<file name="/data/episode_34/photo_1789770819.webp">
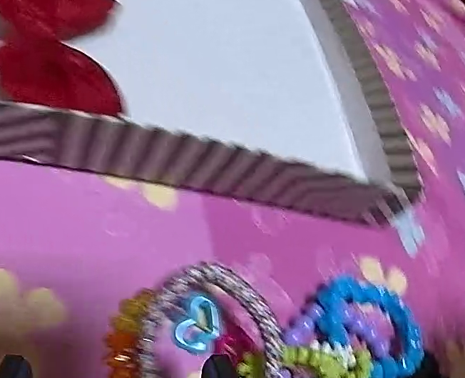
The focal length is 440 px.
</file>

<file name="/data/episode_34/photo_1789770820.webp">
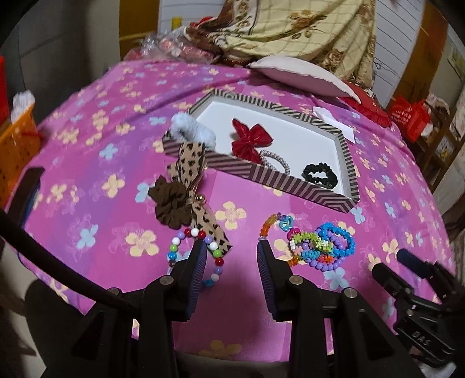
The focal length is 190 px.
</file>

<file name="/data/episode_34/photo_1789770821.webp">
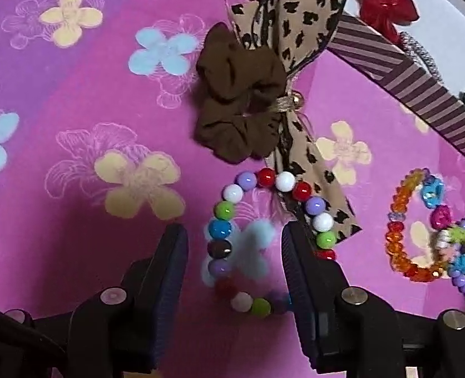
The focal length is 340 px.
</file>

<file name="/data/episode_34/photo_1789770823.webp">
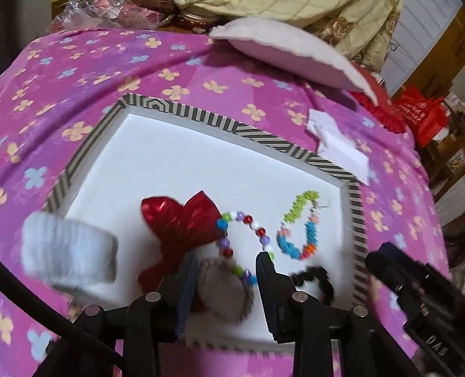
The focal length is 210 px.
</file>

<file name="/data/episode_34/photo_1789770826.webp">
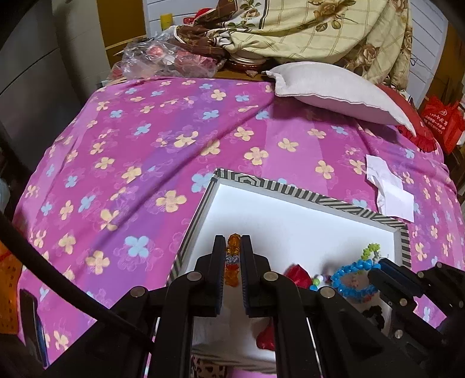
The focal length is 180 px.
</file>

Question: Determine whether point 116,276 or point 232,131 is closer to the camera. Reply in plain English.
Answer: Point 116,276.

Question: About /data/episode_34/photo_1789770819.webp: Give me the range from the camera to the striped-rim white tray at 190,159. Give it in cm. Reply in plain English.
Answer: Somewhere near 17.4 centimeters.

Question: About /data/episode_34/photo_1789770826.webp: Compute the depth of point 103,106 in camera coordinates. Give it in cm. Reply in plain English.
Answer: Approximately 39.6 centimeters.

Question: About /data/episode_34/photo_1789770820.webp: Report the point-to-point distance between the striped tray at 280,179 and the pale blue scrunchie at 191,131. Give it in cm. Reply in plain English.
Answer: It's about 14.9 centimeters.

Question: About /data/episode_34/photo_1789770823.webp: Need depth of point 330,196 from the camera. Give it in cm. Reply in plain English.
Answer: Maybe 26.9 centimeters.

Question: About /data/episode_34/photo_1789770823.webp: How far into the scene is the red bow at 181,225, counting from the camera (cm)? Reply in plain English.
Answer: About 17.1 centimeters from the camera.

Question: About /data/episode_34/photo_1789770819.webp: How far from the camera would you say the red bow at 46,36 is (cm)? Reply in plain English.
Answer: 18.7 centimeters or so.

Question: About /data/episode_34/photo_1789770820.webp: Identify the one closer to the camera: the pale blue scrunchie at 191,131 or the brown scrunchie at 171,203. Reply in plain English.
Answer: Pretty sure it's the brown scrunchie.

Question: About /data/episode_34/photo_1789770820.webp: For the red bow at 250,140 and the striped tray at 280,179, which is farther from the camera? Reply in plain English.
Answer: That would be the red bow.

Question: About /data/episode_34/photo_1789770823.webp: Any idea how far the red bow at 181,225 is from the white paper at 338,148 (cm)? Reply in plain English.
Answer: Looks like 28.2 centimeters.

